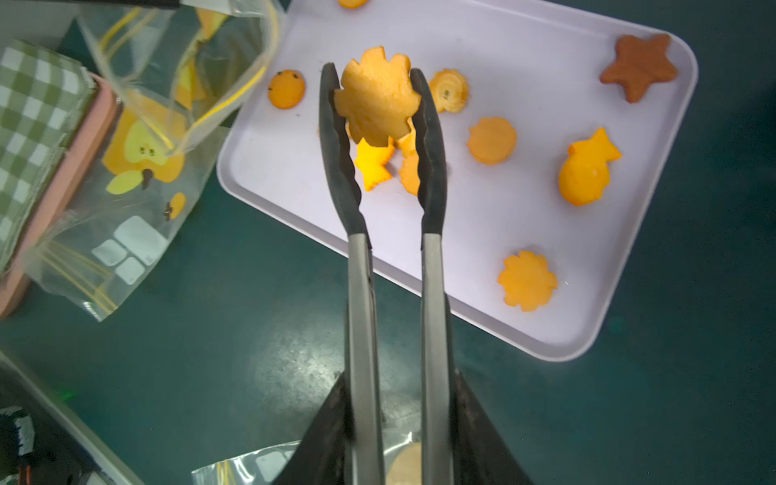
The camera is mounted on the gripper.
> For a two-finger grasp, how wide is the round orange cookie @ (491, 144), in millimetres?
41 millimetres.
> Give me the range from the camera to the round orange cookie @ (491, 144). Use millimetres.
240 millimetres.
